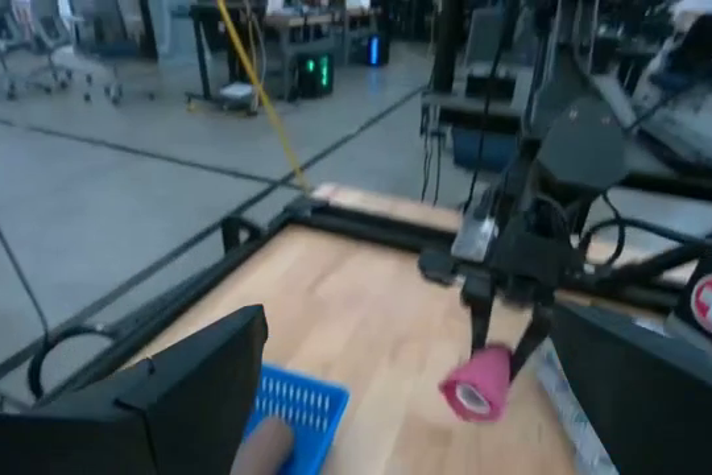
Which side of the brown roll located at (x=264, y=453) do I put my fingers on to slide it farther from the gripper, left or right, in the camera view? right
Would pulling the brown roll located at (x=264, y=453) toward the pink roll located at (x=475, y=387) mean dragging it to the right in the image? yes
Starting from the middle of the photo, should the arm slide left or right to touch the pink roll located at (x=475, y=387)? right
